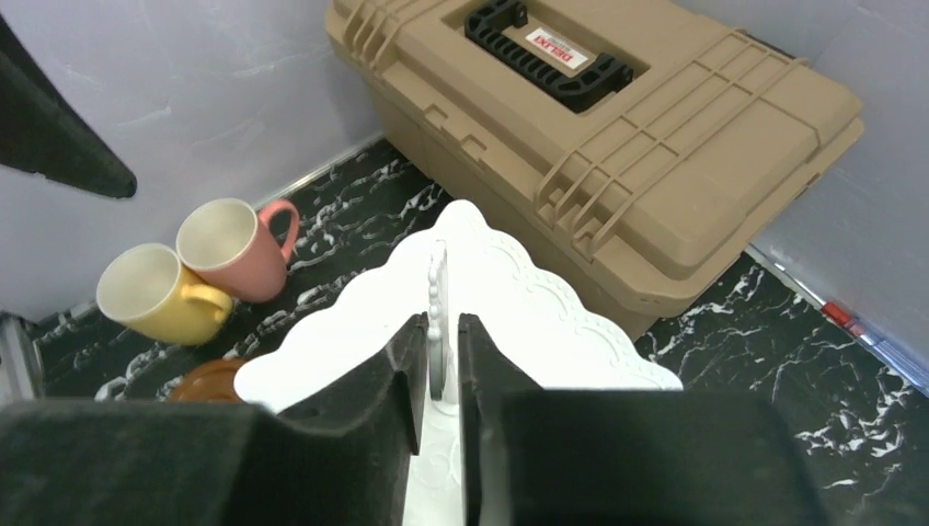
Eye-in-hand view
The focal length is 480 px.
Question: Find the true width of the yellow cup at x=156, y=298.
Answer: About 7.4 cm, judging by the image.

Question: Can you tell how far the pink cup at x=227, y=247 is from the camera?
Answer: The camera is 49.0 cm from the pink cup at x=227, y=247.

